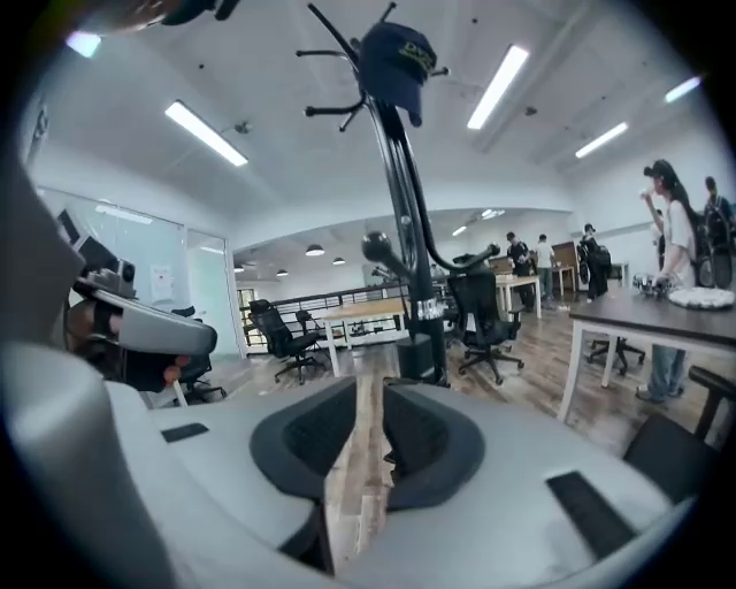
Along the camera's viewing axis, the spot at pixel (258, 336) is 3.47 metres out.
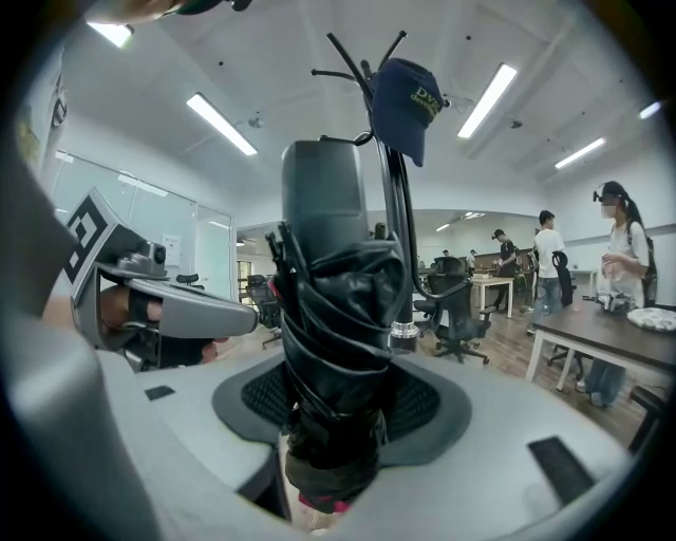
Along the camera's viewing axis, the spot at pixel (268, 165) is 2.65 metres out.
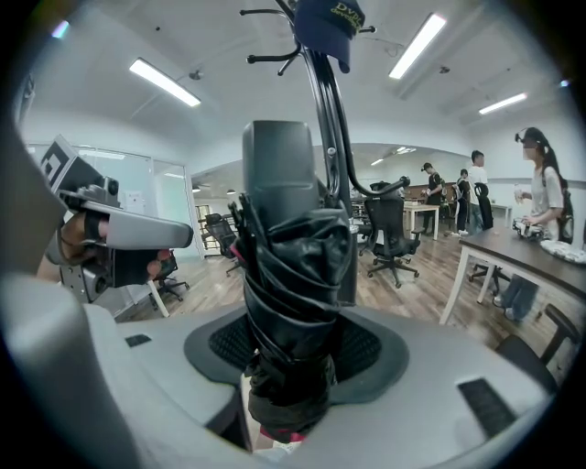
Along the camera's viewing axis, the folded black umbrella at (291, 267) is 0.06 metres out.
